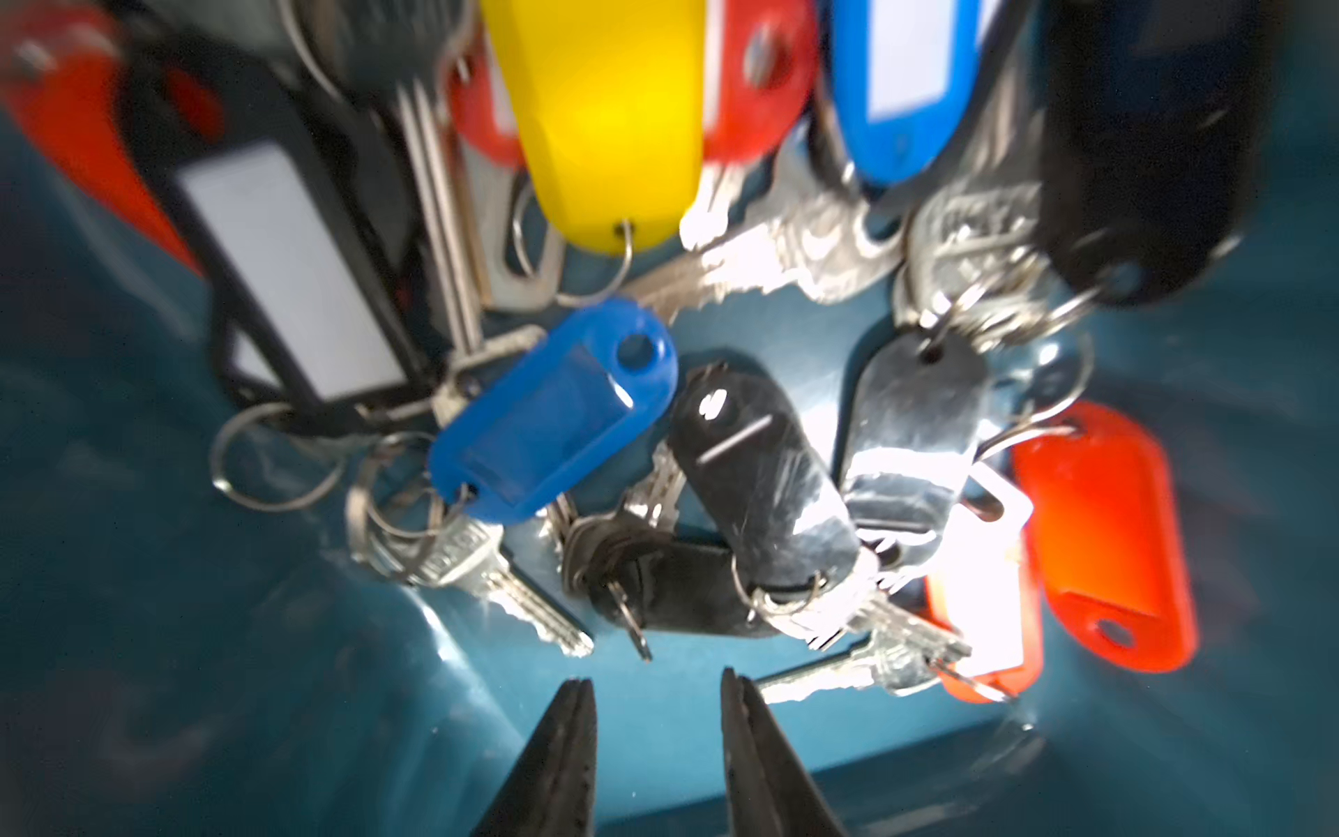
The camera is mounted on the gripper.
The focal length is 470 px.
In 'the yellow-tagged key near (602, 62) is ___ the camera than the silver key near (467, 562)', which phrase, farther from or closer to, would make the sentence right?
closer to
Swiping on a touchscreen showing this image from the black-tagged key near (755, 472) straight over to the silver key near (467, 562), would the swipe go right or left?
left
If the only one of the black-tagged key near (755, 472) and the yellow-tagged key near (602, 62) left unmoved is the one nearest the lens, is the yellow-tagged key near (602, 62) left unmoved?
yes
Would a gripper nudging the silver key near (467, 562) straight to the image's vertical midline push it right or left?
right
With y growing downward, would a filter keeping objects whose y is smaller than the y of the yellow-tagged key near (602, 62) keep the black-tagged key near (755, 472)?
no
